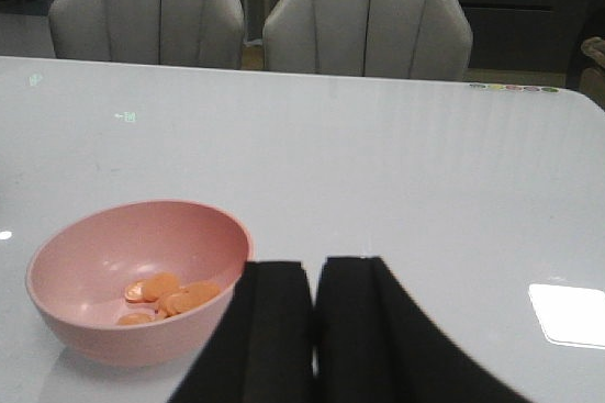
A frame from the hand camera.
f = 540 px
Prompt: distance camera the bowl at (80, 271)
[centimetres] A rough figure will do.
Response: It's roughly 36cm from the lens.

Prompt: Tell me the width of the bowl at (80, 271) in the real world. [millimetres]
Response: Somewhere near 124mm.

